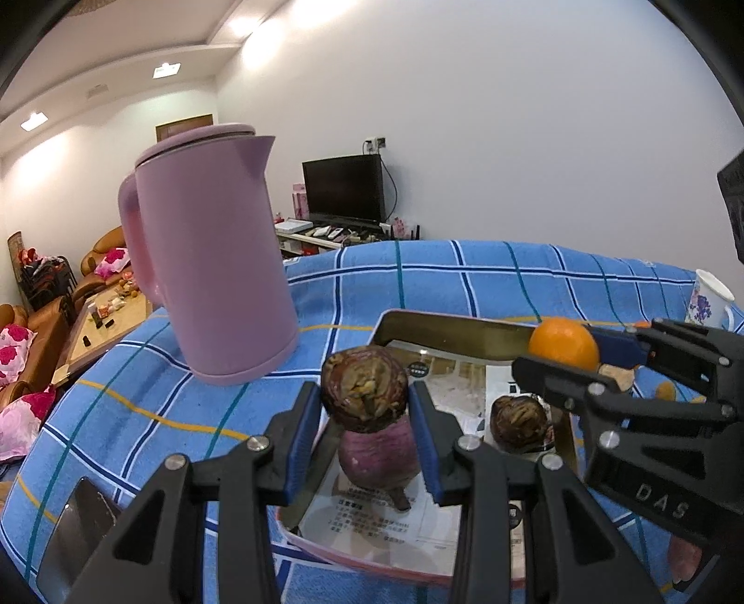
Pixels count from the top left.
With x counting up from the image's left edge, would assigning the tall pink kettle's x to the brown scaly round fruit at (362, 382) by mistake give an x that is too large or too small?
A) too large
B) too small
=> B
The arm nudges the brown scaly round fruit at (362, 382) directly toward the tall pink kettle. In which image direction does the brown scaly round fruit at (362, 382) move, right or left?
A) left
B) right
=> A
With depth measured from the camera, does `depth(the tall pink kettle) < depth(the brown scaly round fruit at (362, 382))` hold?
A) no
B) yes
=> A
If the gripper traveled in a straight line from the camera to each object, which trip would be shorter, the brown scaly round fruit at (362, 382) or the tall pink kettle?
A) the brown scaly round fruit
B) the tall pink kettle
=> A
